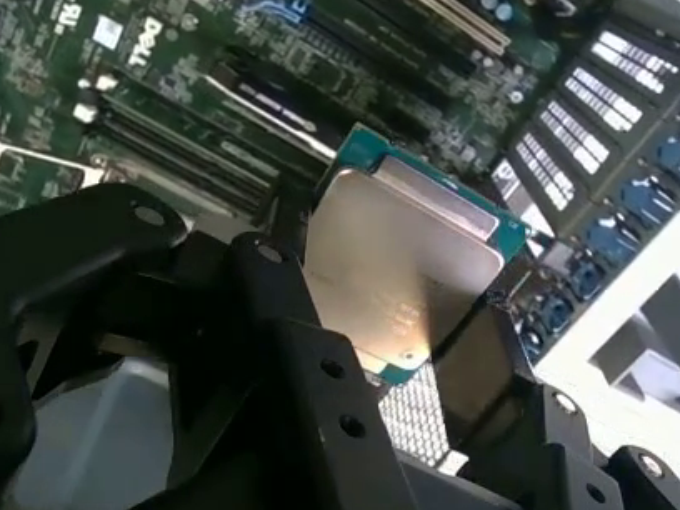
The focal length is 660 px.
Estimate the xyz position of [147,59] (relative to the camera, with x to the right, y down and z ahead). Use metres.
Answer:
(-0.100, -0.101, 0.350)

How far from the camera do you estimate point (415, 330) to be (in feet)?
0.49

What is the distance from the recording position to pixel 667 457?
0.52 meters

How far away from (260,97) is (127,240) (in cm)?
20.2

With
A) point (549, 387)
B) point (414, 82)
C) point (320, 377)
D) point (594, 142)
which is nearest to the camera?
point (320, 377)

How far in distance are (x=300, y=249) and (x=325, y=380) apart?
1.75 inches

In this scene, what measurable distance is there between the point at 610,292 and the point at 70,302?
0.21 meters

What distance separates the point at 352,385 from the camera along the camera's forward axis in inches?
3.34

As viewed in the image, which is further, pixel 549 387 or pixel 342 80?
pixel 342 80

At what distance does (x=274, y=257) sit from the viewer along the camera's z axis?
4.51 inches

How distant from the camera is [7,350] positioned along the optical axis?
0.07 meters

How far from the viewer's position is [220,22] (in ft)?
1.12

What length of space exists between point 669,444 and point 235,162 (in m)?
0.41

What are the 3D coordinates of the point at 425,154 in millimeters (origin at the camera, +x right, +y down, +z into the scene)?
(49, -57, 375)

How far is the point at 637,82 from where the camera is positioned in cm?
28.3

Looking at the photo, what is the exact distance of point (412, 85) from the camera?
1.169 ft

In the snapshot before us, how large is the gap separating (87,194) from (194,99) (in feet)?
0.88

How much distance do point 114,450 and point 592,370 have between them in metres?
0.33

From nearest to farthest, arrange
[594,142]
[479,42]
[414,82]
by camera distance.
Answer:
[594,142]
[479,42]
[414,82]

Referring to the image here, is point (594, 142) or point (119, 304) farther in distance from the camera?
point (594, 142)

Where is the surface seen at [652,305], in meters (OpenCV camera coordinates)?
(0.199, 0.032, 0.409)

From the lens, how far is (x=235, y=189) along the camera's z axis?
0.38 meters
